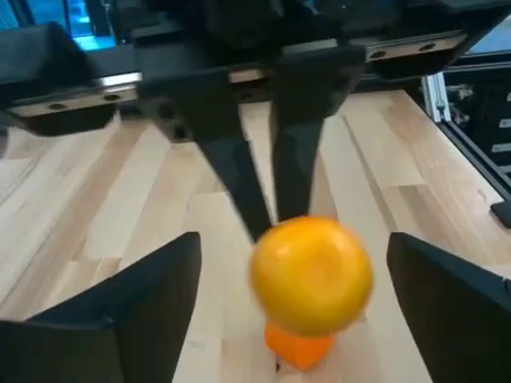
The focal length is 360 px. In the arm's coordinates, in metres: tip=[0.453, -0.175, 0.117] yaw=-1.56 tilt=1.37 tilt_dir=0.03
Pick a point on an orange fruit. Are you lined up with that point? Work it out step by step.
Orange fruit: pixel (312, 273)
Where the gripper would land, going straight down: (301, 248)
Error right in the image ~ 0.003 m
Error up in the image ~ -0.006 m
Image right, in the arm's axes = (cos(yaw), sin(yaw)) = (cos(-1.56), sin(-1.56)) = (0.011, -1.000)
Image up, in the arm's axes = (-sin(yaw), cos(yaw)) = (1.000, 0.011)
Move = error right * image right + error up * image up = 0.003 * (0.011, -1.000) + (-0.006) * (1.000, 0.011) = (-0.006, -0.003) m
Goal = tip + move = (0.453, -0.175) + (-0.006, -0.003) = (0.447, -0.178) m
Length of the move = sqrt((-0.006)**2 + (-0.003)**2) = 0.007 m
Lined up (within 0.02 m)? 0.007 < 0.02, so yes
